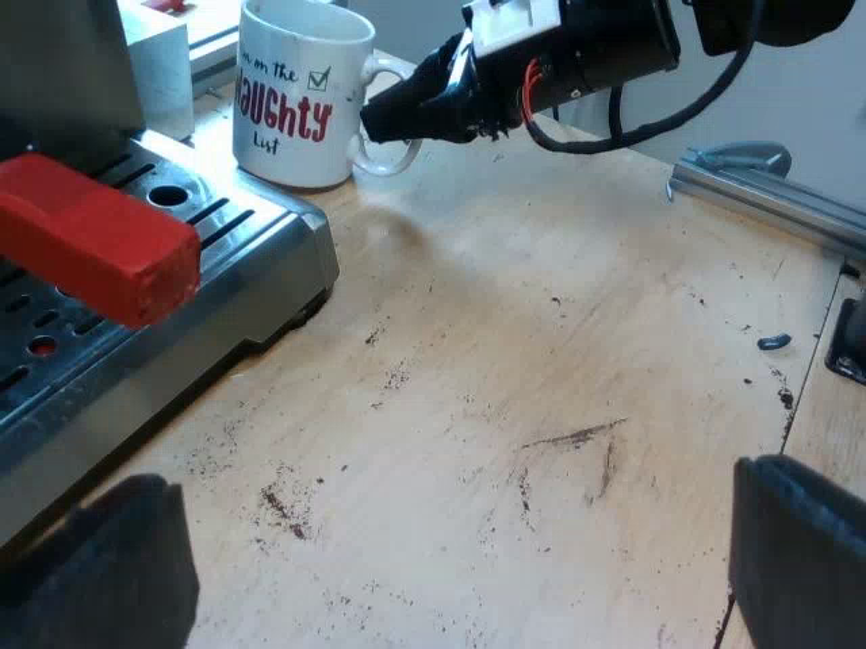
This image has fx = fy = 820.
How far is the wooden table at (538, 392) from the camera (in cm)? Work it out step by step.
Actual span ≈ 32.0 cm
Edges: (207, 392), (799, 392)
Span in pixels = 799 − 207 = 592 px
Depth = focal length × actual span ÷ span in pixels = 820 × 32.0 ÷ 592 = 44.3 cm
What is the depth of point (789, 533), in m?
0.101
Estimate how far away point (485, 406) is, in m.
0.416
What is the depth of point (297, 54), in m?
0.465
